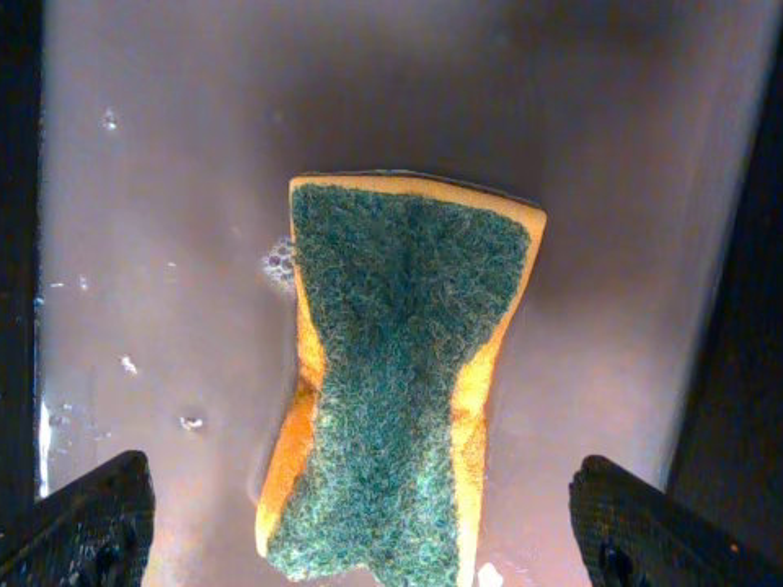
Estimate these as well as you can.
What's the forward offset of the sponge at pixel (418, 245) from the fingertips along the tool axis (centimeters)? 2.9
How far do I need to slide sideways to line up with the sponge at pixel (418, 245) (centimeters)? right 1.2
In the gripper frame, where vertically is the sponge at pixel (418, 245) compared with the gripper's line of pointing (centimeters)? up 3.4
